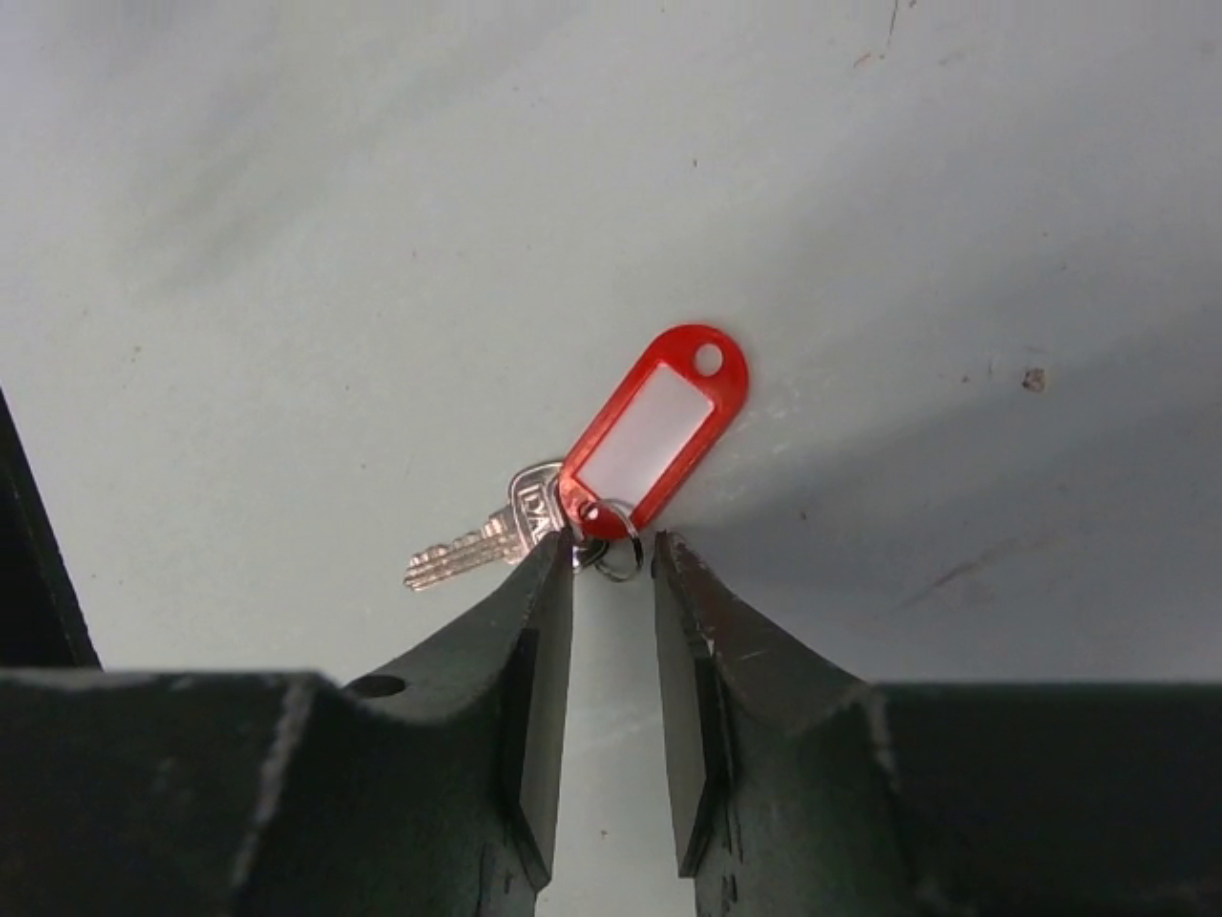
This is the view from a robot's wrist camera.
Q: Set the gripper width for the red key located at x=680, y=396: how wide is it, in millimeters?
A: It measures about 22 millimeters.
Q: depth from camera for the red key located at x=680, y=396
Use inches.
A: About 5.9 inches.
